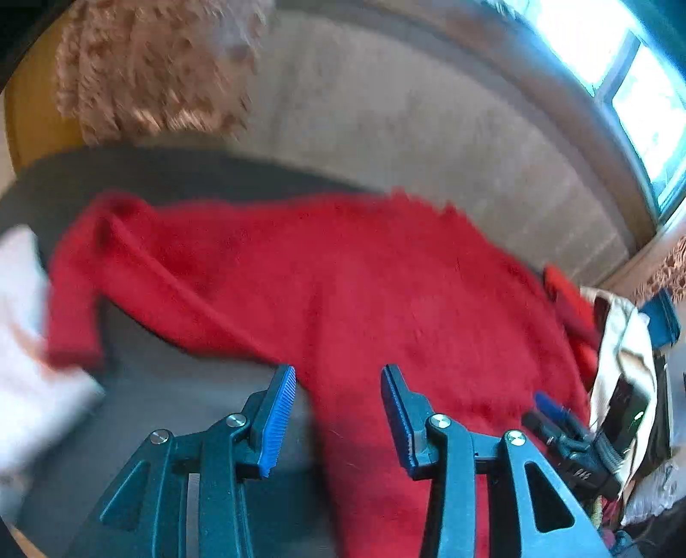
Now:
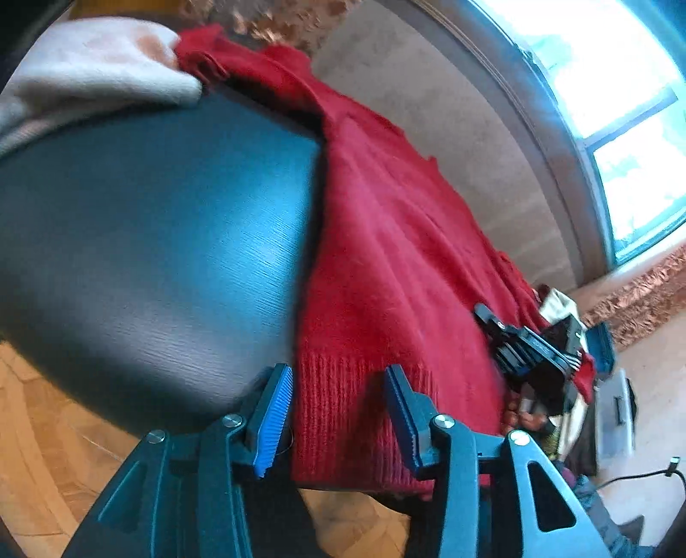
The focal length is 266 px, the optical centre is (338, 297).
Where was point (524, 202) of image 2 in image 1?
[556, 189]
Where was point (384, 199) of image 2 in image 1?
hidden
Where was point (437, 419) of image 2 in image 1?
on the gripper
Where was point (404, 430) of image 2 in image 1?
on the gripper
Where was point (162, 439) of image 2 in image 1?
on the gripper
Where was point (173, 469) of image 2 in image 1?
on the gripper
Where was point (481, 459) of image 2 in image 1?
on the gripper
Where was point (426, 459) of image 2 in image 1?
on the gripper
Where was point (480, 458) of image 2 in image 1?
on the gripper
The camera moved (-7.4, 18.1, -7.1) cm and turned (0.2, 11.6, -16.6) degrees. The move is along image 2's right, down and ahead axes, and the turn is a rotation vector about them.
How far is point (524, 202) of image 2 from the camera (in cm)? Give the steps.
Match in image 1: (556, 189)
Lens distortion: too large to triangulate
Depth: about 64.9 cm
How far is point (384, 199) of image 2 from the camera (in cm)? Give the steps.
Match in image 1: hidden, so can't triangulate
Depth: about 24.3 cm
